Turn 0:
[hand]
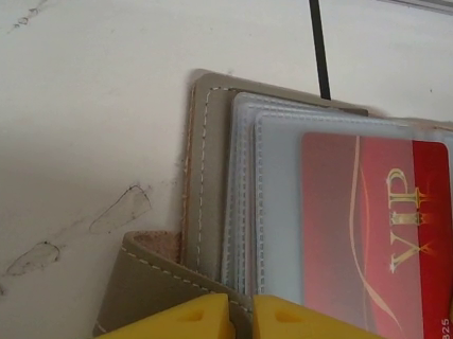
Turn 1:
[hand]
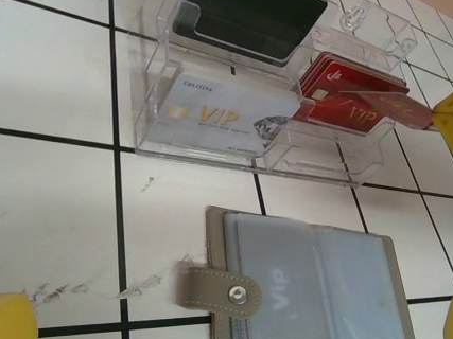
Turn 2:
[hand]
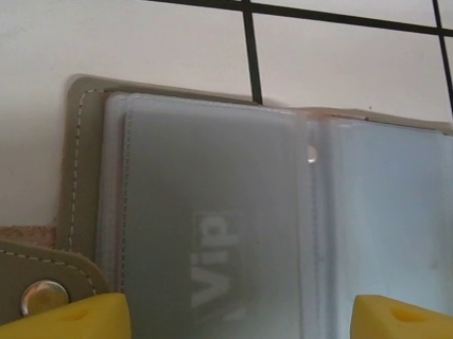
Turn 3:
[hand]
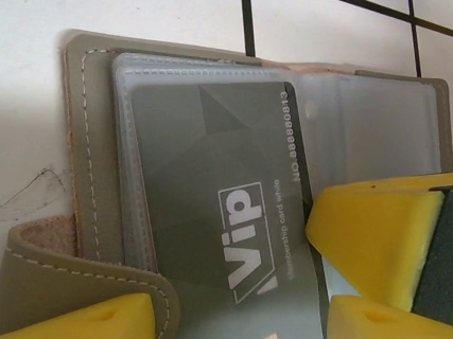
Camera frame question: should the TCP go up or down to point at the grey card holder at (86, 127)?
up

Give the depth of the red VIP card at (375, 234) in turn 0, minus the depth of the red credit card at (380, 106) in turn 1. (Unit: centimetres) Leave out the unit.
-18.0

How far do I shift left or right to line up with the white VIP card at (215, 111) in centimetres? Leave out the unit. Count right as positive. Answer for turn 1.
-1.4

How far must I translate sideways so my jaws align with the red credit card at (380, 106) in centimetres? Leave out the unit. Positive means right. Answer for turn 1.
10.0

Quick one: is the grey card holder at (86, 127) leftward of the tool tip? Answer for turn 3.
yes

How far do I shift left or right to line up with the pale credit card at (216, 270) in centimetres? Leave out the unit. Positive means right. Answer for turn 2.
-0.6

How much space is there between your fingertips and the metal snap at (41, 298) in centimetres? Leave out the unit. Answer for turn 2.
4.4

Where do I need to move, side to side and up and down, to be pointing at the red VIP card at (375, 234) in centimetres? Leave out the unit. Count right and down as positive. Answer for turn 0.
3.7, -0.3

